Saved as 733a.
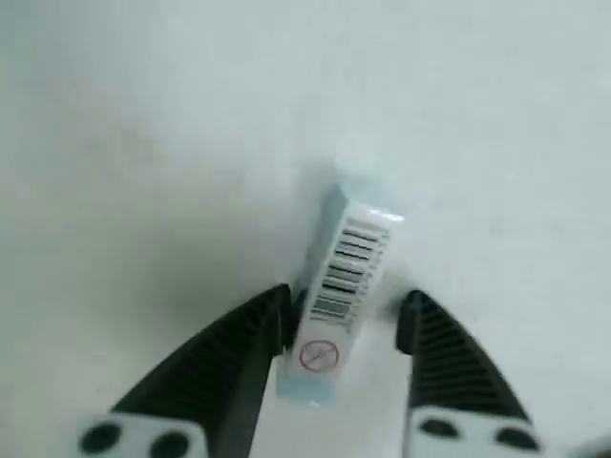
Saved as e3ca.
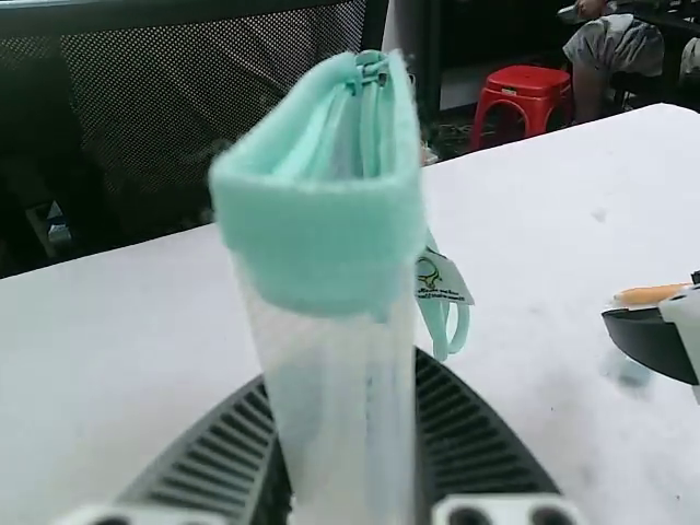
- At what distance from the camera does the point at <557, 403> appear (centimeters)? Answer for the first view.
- 14.7 centimetres
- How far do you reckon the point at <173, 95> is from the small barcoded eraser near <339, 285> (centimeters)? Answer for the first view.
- 6.5 centimetres
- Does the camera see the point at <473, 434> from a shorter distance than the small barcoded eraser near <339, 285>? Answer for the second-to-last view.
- Yes
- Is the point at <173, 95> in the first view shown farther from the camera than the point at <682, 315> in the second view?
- No
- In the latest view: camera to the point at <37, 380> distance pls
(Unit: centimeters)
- 33.8 centimetres
